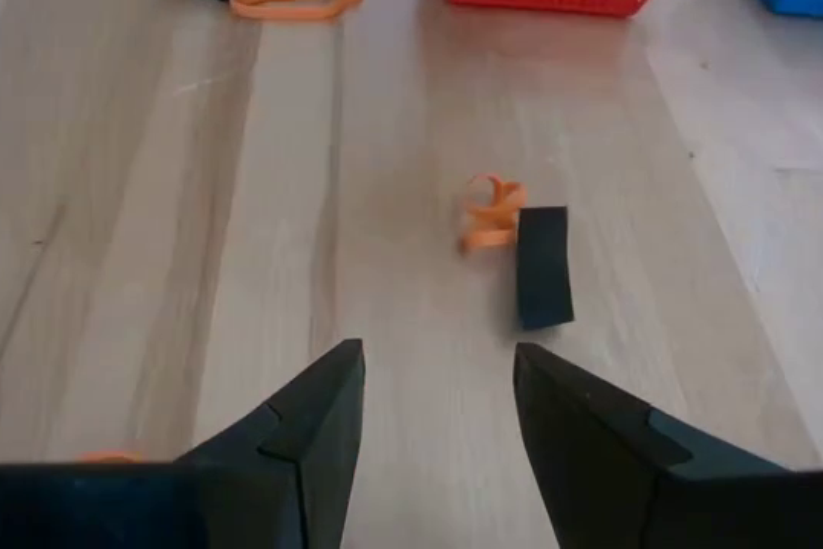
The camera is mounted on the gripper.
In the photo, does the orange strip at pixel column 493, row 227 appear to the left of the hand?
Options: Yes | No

No

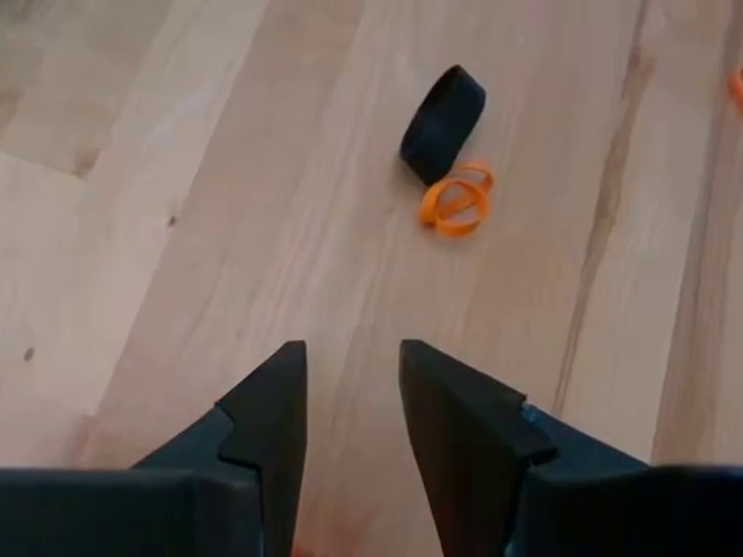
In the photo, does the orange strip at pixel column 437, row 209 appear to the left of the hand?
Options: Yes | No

No

